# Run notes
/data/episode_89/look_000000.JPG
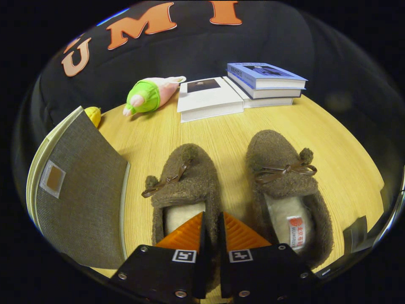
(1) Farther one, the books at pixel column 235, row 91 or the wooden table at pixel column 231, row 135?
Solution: Looks like the books.
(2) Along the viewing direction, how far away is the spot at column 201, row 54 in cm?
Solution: Looks like 49.2 cm.
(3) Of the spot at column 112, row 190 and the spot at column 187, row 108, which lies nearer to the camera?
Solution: The spot at column 112, row 190 is closer to the camera.
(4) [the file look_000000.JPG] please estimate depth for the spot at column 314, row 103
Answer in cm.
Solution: Maybe 30.3 cm.
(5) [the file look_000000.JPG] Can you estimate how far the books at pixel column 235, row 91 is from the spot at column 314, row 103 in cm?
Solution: Approximately 26.1 cm.
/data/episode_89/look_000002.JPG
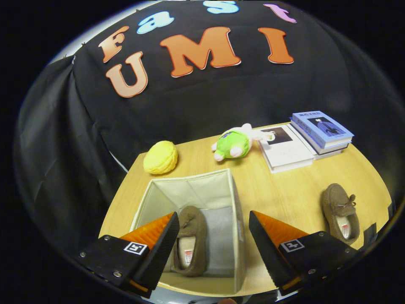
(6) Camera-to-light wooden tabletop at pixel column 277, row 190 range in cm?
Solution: Somewhere near 34.0 cm.
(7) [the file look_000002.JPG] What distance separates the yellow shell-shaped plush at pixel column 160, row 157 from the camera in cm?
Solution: About 53.6 cm.
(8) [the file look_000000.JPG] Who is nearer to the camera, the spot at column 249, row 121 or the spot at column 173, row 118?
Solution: The spot at column 249, row 121 is closer to the camera.
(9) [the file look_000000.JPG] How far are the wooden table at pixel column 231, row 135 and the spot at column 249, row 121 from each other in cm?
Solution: ~6.5 cm
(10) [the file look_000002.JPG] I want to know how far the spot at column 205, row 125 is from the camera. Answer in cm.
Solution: 77.1 cm, roughly.
